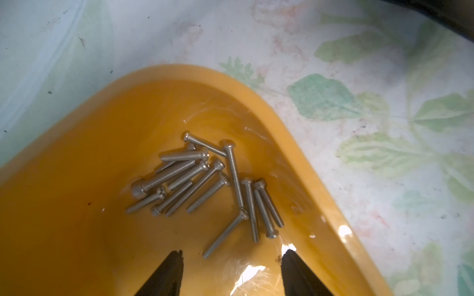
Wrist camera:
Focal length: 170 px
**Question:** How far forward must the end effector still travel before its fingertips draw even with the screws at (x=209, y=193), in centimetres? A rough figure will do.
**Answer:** 3 cm

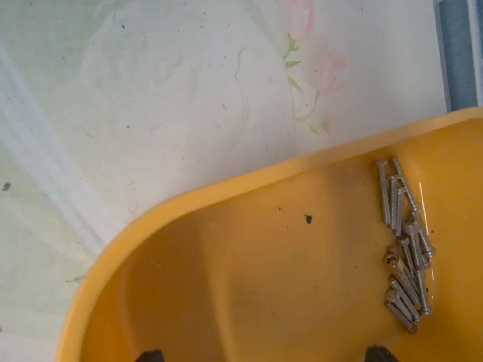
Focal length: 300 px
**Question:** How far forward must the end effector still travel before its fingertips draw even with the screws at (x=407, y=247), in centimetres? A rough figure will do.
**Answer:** 12 cm

